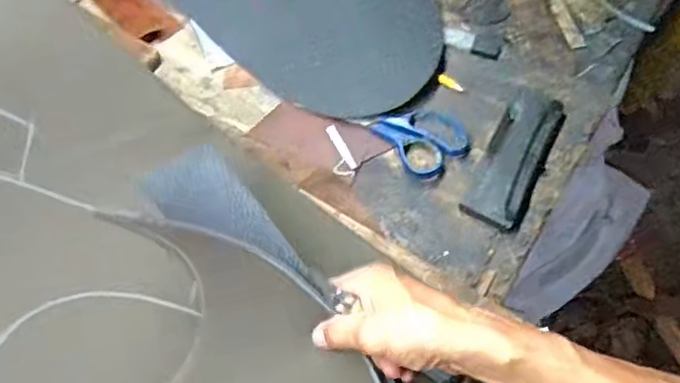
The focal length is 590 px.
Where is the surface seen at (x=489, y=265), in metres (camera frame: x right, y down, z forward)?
(0.136, 0.067, 0.539)

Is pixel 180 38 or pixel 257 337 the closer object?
pixel 257 337

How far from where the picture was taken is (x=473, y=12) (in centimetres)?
67.5

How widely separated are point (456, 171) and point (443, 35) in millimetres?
159

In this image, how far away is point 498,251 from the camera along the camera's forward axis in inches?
21.40

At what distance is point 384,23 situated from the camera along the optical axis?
2.127ft

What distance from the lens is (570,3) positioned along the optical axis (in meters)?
0.675

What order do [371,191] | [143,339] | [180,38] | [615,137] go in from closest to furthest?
1. [143,339]
2. [371,191]
3. [180,38]
4. [615,137]

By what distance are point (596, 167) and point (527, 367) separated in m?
1.012

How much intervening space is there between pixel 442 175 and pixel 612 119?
814 mm

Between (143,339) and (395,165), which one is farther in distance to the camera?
(395,165)

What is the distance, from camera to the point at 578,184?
4.186ft

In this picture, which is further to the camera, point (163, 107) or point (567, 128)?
point (567, 128)

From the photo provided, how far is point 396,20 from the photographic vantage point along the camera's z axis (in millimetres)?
646

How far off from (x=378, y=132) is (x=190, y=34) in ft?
0.792

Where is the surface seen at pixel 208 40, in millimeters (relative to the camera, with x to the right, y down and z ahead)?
(-144, -166, 654)

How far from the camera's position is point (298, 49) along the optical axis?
2.130ft

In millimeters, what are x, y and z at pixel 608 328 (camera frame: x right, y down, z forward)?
(608, 310, 1336)

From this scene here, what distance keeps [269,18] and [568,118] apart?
0.339m

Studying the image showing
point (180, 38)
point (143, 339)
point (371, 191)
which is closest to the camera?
point (143, 339)

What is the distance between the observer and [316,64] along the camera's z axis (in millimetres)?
641

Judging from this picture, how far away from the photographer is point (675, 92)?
1.545 m

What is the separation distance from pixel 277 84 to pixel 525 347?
1.263ft
